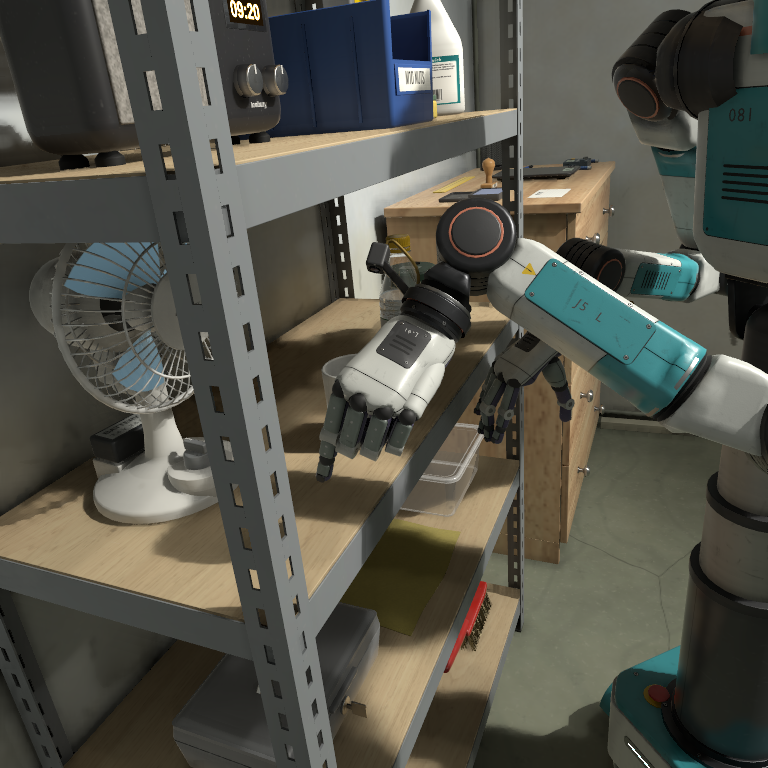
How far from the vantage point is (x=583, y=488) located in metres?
2.071

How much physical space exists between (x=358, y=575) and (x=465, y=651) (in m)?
0.427

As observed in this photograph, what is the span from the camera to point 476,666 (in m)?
1.336

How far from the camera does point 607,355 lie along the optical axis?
0.534 metres

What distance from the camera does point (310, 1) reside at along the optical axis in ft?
3.900

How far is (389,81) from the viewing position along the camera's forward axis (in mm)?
702

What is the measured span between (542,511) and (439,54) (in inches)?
44.84

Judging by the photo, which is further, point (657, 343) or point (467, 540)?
point (467, 540)

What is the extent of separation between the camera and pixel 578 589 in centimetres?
165.7

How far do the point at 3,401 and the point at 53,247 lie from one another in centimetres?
18.5

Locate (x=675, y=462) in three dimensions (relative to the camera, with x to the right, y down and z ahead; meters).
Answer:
(0.968, 0.261, 2.164)

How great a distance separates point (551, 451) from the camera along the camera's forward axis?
162.4 cm

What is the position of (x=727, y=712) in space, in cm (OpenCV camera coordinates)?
(49.6, 47.4, 94.1)

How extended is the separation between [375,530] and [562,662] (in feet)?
3.282

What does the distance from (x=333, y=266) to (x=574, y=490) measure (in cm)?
92.3

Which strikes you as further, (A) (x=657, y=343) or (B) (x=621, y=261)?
(B) (x=621, y=261)

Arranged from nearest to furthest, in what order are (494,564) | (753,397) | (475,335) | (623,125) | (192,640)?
1. (753,397)
2. (192,640)
3. (475,335)
4. (494,564)
5. (623,125)

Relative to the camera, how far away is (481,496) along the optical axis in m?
1.282

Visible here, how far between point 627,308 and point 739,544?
1.608ft

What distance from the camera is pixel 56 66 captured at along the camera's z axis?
17.85 inches

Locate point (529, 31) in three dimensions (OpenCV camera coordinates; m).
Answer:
(0.467, -1.130, 2.088)

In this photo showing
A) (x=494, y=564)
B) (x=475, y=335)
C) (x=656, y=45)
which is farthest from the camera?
(x=494, y=564)

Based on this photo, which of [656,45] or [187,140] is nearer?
[187,140]
